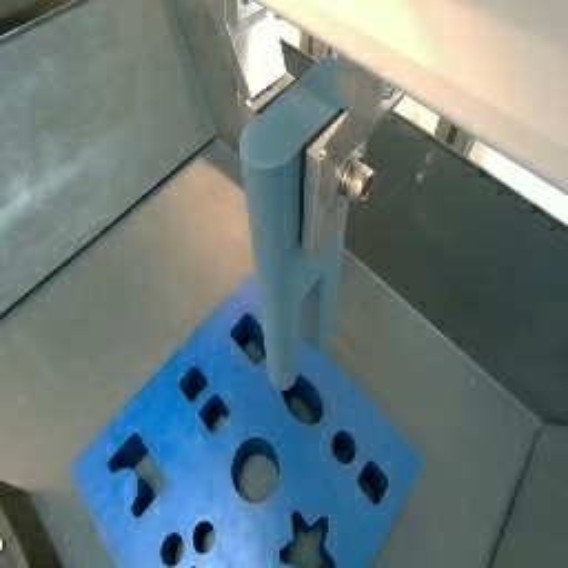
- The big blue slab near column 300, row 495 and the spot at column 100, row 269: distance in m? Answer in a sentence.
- The spot at column 100, row 269 lies at a distance from the big blue slab near column 300, row 495 of about 0.337 metres.
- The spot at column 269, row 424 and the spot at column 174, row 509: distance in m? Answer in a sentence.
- The spot at column 174, row 509 lies at a distance from the spot at column 269, row 424 of about 0.098 metres.
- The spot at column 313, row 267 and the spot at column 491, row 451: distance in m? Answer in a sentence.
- The spot at column 491, row 451 lies at a distance from the spot at column 313, row 267 of about 0.320 metres.
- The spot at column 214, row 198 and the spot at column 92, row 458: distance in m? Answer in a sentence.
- The spot at column 92, row 458 lies at a distance from the spot at column 214, row 198 of about 0.305 metres.
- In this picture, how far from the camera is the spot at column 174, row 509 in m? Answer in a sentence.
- Along the camera's viewing axis, the spot at column 174, row 509 is 0.294 metres out.
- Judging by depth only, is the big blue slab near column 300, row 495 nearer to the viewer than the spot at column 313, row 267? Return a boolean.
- false
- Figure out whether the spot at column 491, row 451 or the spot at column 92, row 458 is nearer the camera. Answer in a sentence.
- Of the spot at column 92, row 458 and the spot at column 491, row 451, nearest the camera position is the spot at column 92, row 458.
